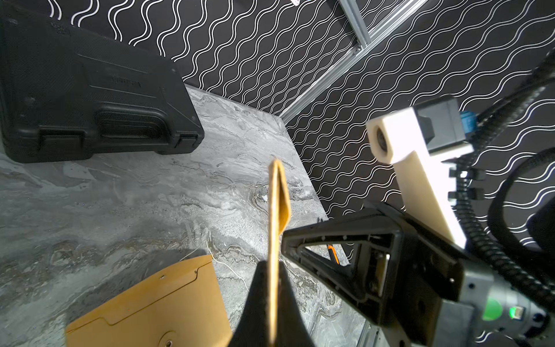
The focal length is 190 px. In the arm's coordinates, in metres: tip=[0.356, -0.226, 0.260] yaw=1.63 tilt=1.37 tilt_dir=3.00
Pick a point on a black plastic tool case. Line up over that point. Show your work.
Black plastic tool case: pixel (93, 95)
Spot straight below the gripper: (119, 334)
Offset right in the image ≈ -0.157 m
Offset up in the image ≈ 0.200 m
Image right, in the arm's axes = (cos(yaw), sin(yaw)) = (cos(1.63), sin(1.63)) = (-0.059, 0.998)
Image up, in the arm's axes = (-sin(yaw), cos(yaw)) = (-0.998, -0.059)
Move = offset right · image right + offset up · image up = -0.157 · (-0.059, 0.998) + 0.200 · (-0.998, -0.059) = (-0.190, -0.168) m
Goal = tip + move = (0.356, -0.226) + (-0.190, -0.168) = (0.166, -0.394) m
Length of the move = √((-0.190)² + (-0.168)²) = 0.254 m
Lined up before moving (within 0.02 m)? 0.254 ≥ 0.02, so no
